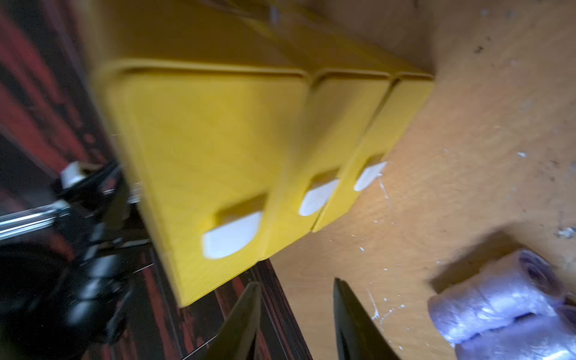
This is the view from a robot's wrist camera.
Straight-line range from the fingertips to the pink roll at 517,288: 169 mm.
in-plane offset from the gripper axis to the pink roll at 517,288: Right by 160 mm and down by 42 mm.
